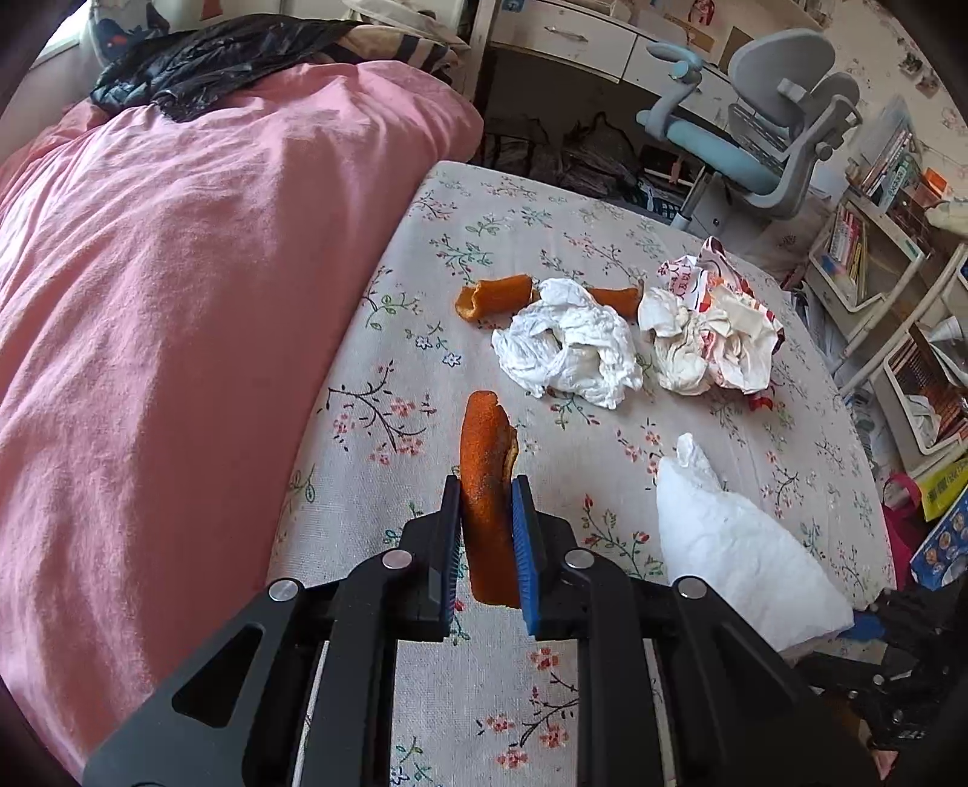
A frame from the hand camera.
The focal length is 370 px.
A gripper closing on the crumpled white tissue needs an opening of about 7.6 cm.
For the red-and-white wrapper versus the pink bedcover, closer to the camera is the pink bedcover.
